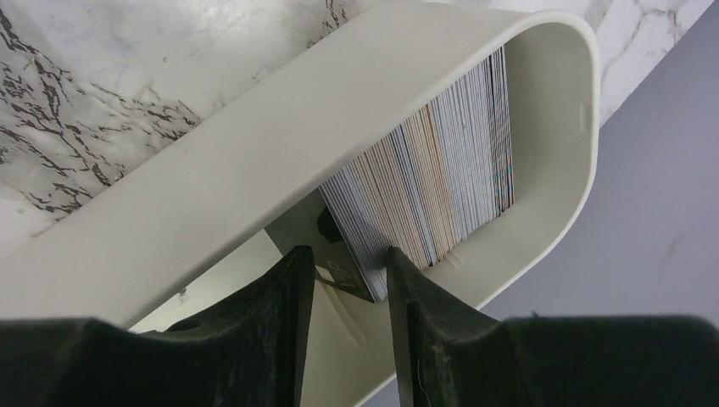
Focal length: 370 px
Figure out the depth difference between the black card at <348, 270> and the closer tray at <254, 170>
about 5.0 cm
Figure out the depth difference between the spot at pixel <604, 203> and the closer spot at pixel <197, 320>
about 20.9 cm
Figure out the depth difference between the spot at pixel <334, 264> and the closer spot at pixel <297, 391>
about 3.9 cm
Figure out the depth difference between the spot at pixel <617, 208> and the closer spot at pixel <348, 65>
about 15.8 cm
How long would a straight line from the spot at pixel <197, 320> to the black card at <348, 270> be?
about 8.3 cm
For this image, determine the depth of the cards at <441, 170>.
about 13.9 cm
